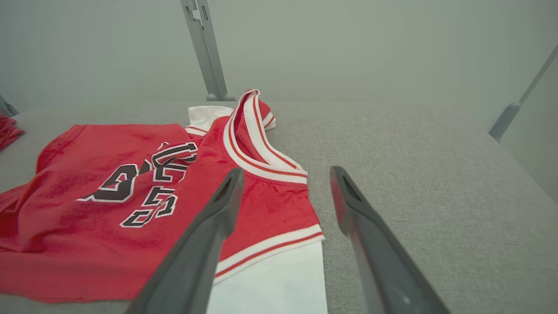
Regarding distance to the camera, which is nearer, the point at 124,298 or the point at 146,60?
the point at 124,298

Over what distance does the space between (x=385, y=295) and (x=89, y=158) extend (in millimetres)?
384

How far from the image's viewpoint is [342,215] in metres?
0.086

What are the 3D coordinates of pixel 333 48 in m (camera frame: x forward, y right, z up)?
(0.626, 0.157, 0.313)

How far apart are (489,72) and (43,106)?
167.5cm

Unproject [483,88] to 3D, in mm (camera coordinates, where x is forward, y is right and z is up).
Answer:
(642, 629, 207)

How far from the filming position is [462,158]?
11.64 inches

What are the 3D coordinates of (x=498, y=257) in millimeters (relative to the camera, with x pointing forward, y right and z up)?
(195, 209, -96)

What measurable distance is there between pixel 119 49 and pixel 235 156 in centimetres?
73.7

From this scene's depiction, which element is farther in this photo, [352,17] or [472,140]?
[352,17]

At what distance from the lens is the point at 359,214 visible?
0.078 metres

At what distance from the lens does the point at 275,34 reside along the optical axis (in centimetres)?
61.9

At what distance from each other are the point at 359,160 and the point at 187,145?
22.5 cm

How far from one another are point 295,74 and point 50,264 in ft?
2.208

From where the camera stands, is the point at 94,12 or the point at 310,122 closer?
the point at 310,122

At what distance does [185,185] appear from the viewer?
23.7 centimetres

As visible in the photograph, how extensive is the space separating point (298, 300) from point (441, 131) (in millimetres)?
343

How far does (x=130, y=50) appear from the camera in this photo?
27.52 inches

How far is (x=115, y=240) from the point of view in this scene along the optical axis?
22.1cm

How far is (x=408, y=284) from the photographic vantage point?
56mm

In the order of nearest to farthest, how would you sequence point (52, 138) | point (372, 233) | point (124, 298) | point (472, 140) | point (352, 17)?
point (372, 233)
point (124, 298)
point (472, 140)
point (52, 138)
point (352, 17)

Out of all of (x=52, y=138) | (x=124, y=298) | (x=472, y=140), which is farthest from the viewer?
(x=52, y=138)

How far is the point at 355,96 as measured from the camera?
0.710m
